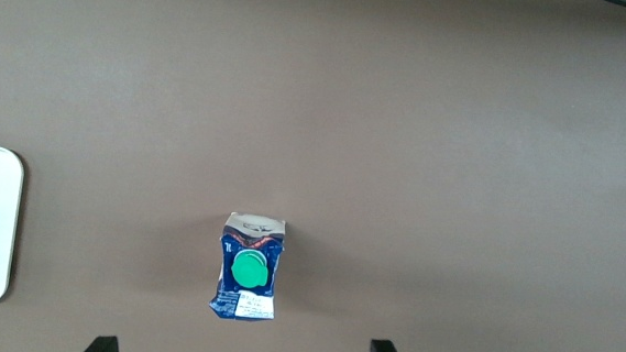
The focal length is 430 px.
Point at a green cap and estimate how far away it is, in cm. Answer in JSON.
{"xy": [250, 271], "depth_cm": 40.3}
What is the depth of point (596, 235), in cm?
59.1
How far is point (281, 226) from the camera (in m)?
0.559
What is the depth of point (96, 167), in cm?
58.1
